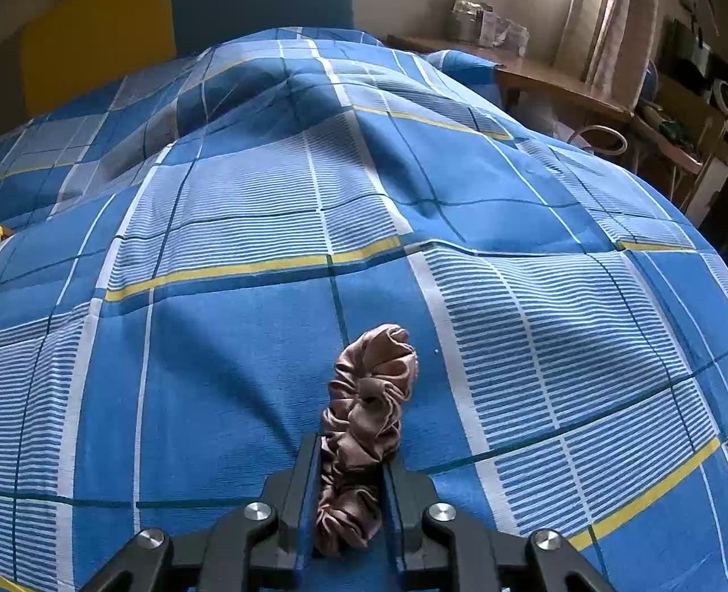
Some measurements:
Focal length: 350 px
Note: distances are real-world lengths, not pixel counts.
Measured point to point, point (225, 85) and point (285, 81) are 3.0in apart.
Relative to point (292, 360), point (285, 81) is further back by 5.8in.
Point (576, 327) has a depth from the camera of 6.0in.
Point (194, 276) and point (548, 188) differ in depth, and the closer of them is point (194, 276).
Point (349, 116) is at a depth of 10.1in.
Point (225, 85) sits 12.1in from the camera.
